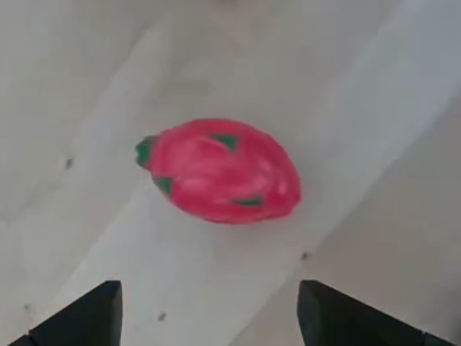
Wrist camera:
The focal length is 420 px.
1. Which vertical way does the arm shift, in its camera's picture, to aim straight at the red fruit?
Up
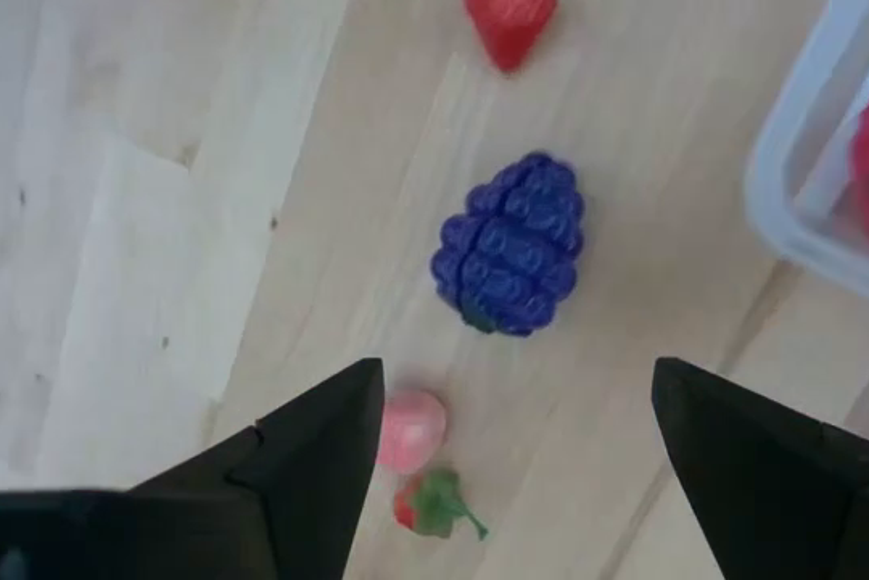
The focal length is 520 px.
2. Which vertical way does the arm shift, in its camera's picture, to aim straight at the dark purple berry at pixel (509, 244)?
Up
